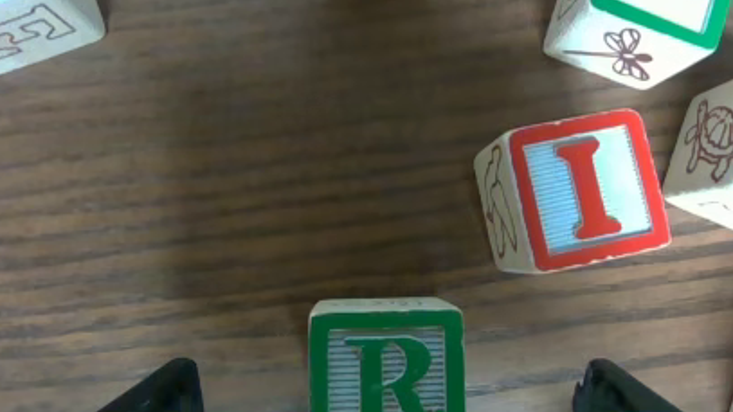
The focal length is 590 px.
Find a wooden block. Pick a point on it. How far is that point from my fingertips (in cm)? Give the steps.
Where the fingertips would meet: pixel (378, 394), depth ≈ 9.5 cm
Wooden block: pixel (386, 342), depth ≈ 11.2 cm
Ahead = object depth - fingertip depth = 11.2 - 9.5 = 1.7 cm
Right of the fingertips ≈ 0.1 cm
Down from the fingertips ≈ -0.4 cm
Total distance = sqrt(ahead^2 + right^2 + down^2) = sqrt(1.7^2 + 0.1^2 + (-0.4)^2) = 1.7 cm
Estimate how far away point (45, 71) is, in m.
0.143
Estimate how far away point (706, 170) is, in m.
0.132
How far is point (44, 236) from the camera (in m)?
0.139
